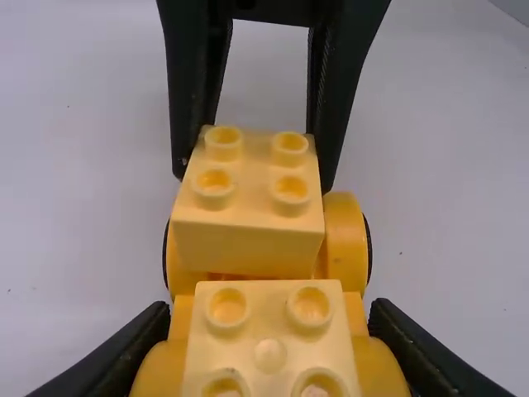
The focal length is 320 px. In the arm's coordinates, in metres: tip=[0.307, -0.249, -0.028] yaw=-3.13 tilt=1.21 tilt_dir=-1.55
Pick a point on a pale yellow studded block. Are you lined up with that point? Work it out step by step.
Pale yellow studded block: pixel (269, 359)
Spot straight below the gripper: (273, 318)
Gap right in the picture ~ 0.000 m
Gap up in the picture ~ -0.022 m
Picture right, in the arm's axes = (cos(yaw), sin(yaw)) = (cos(-3.13), sin(-3.13)) = (-1.000, -0.012)
Picture up, in the arm's axes = (-sin(yaw), cos(yaw)) = (0.012, -1.000)
Move = gap right * picture right + gap up * picture up = 0.000 * (-1.000, -0.012) + (-0.022) * (0.012, -1.000) = (0.000, 0.022) m
New position = tip + move = (0.307, -0.249) + (0.000, 0.022) = (0.307, -0.227) m
Distance to move = sqrt(0.000**2 + 0.022**2) = 0.022 m
Lined up (within 0.02 m)? 0.022 >= 0.02, so no
